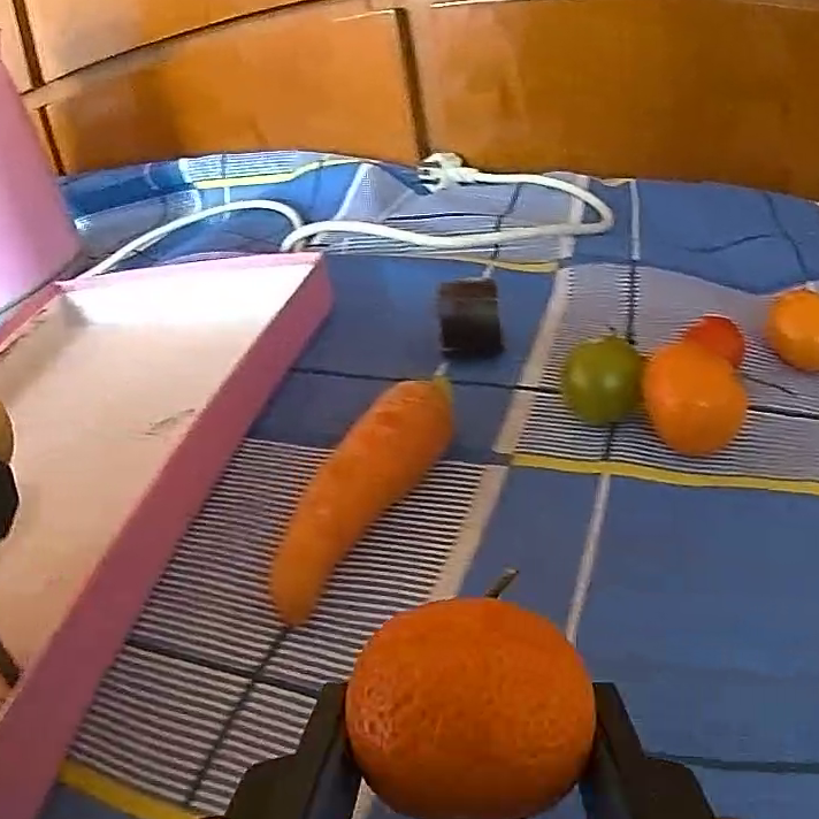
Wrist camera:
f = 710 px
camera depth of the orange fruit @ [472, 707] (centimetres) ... 9.3
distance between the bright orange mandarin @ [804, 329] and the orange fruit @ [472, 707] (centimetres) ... 24.4
